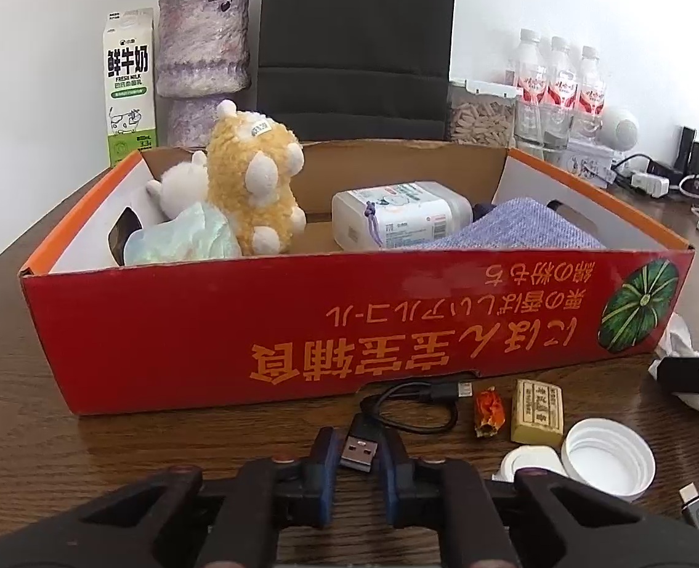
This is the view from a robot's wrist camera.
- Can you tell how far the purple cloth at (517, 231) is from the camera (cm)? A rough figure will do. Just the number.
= 27
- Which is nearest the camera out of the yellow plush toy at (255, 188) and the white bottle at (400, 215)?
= yellow plush toy
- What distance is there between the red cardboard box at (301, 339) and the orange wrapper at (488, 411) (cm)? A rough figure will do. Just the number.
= 8
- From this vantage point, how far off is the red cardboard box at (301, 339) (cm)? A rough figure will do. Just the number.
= 18
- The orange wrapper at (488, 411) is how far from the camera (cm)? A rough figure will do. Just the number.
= 18
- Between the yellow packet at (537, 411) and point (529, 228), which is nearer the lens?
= yellow packet at (537, 411)
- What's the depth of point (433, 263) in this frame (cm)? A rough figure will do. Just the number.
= 17
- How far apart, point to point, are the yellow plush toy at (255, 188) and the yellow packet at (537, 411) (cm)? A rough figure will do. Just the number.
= 19
